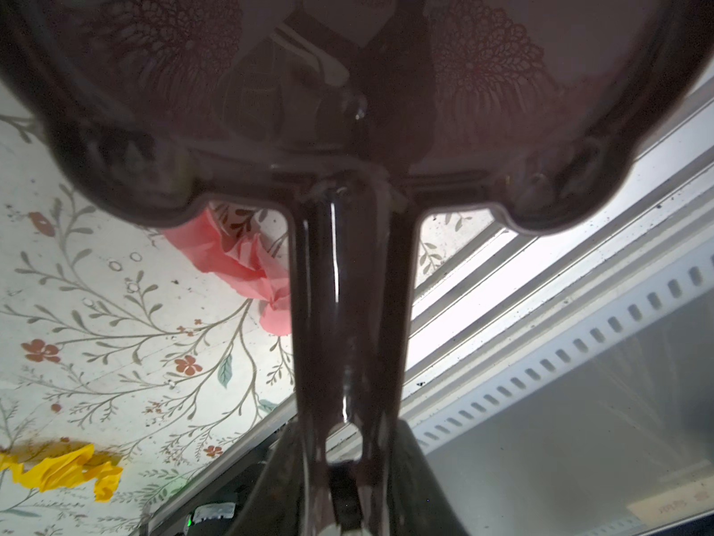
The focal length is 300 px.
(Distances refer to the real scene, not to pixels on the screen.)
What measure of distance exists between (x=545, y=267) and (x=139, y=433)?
0.930 ft

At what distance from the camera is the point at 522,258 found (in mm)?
161

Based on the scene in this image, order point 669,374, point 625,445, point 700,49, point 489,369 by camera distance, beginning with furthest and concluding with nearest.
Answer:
point 625,445, point 669,374, point 489,369, point 700,49

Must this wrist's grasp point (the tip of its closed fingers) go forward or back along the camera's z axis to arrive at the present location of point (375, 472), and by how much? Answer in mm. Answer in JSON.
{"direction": "back", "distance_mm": 19}

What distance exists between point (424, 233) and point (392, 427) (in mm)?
88

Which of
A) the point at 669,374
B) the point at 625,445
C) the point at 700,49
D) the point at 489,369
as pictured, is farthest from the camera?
the point at 625,445

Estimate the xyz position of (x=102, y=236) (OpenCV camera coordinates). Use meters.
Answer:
(-0.115, -0.013, 0.131)

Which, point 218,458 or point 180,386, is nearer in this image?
point 180,386

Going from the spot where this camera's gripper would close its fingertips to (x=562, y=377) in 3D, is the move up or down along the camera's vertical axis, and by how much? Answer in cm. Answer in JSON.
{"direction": "down", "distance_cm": 2.2}

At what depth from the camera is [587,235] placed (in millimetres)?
157

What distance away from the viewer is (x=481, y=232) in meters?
0.15

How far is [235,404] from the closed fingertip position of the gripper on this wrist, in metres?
0.14

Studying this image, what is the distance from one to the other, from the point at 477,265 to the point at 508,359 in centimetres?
7.8

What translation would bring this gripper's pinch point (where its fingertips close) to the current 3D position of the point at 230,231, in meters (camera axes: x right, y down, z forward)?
(-0.054, -0.066, 0.041)

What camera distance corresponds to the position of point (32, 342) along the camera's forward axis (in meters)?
0.16

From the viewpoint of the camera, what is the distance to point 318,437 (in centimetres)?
7.7

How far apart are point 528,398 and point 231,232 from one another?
9.14 inches

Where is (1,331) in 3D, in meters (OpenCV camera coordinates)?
(-0.191, 0.032, 0.153)

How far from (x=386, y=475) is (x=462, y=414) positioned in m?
0.18

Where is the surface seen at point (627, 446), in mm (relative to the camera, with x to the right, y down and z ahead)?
(246, 152, 284)

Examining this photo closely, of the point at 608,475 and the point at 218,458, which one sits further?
the point at 608,475

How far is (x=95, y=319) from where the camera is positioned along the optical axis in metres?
0.15

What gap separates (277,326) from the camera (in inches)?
5.98

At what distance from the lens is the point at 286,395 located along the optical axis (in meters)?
0.20

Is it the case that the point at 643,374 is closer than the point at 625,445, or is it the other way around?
the point at 643,374

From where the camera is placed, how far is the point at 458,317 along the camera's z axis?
0.587 ft
